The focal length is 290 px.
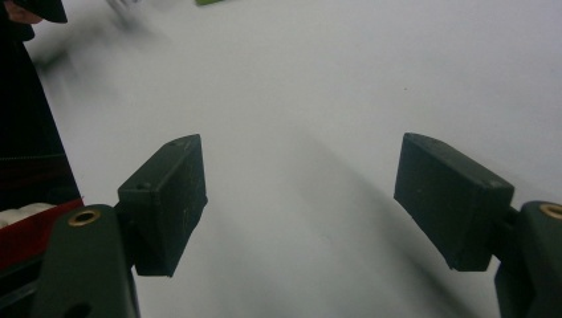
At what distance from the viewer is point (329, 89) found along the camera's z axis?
171 mm

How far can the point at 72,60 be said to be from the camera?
32.5 cm

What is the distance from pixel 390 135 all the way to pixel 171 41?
219mm

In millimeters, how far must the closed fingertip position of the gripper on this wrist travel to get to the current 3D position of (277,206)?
41

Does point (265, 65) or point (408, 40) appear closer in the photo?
point (408, 40)

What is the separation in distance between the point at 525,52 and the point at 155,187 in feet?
0.569

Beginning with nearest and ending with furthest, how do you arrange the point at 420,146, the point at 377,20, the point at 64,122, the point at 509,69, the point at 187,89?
the point at 420,146 < the point at 509,69 < the point at 377,20 < the point at 187,89 < the point at 64,122

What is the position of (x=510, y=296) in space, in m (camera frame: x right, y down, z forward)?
(0.051, 0.030, 0.063)

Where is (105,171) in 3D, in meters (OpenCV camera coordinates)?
(-0.129, 0.010, 0.211)

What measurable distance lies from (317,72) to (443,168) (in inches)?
4.75

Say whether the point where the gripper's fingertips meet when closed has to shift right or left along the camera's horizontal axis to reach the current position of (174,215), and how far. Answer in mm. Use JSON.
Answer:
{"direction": "left", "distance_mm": 38}

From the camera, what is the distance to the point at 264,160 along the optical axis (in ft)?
0.538

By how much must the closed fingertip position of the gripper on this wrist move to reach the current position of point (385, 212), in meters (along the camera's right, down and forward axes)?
(0.037, 0.017, 0.015)

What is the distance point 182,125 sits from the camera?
0.670ft

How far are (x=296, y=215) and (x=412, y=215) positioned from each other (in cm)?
6.1

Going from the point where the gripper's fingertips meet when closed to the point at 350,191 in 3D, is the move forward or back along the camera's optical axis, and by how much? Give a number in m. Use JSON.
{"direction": "forward", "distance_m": 0.025}

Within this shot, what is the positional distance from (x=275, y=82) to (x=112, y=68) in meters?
0.191

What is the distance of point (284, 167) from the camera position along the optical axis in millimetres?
157

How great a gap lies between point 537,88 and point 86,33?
1.410 ft

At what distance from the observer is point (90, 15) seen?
370mm

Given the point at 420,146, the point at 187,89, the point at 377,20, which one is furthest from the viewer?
the point at 187,89

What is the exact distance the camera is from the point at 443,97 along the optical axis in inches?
5.61

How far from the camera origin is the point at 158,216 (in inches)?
2.80

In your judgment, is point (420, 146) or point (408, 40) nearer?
point (420, 146)

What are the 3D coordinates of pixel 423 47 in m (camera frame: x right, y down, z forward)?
(0.080, -0.063, 0.161)

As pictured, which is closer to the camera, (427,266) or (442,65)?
(427,266)

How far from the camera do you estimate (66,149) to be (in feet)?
0.800
